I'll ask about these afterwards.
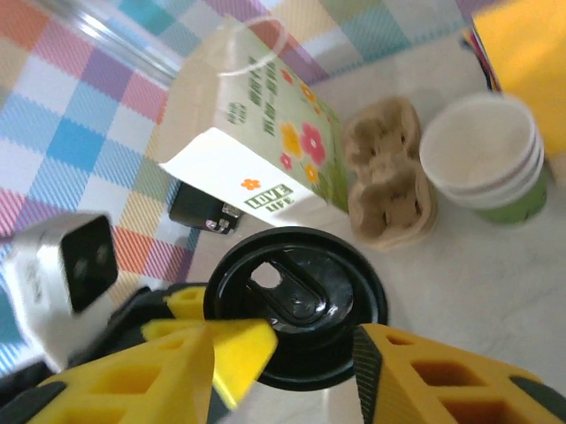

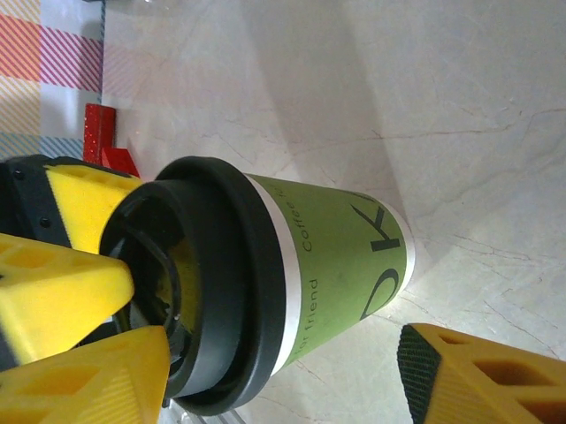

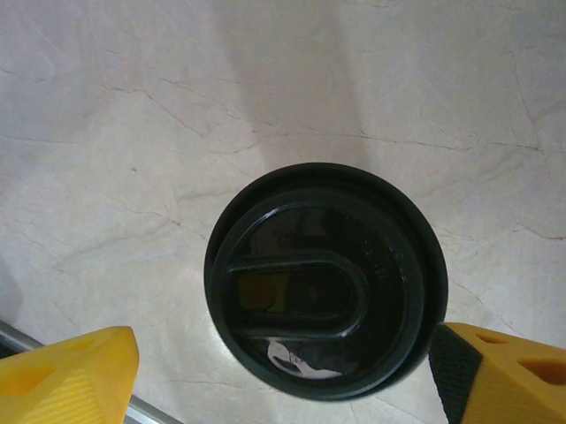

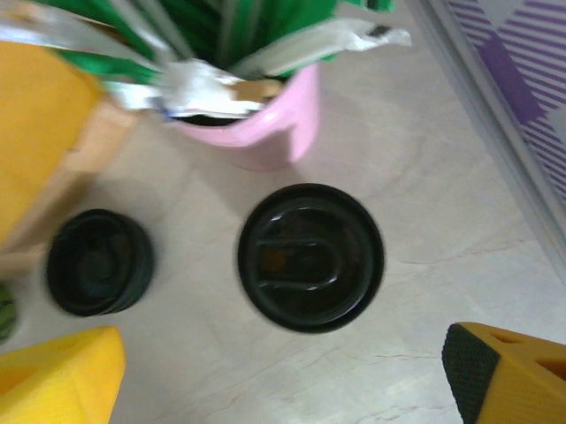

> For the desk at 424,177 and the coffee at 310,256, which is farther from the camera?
The desk, by depth.
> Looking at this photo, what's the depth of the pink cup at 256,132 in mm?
186 millimeters, roughly.
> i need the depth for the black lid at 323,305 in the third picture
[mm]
Around 117 millimeters.
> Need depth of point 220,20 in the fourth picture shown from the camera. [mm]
Looks like 214 millimeters.
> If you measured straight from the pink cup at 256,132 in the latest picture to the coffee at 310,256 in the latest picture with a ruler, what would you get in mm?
Looks like 74 millimeters.
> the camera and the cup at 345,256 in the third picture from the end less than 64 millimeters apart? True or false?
False
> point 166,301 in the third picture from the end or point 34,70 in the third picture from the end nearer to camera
The nearer one is point 166,301 in the third picture from the end.
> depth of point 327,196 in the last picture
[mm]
Maybe 200 millimeters.
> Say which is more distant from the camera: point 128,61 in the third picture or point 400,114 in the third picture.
That would be point 128,61 in the third picture.
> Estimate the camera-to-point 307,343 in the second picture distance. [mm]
Estimated at 116 millimeters.
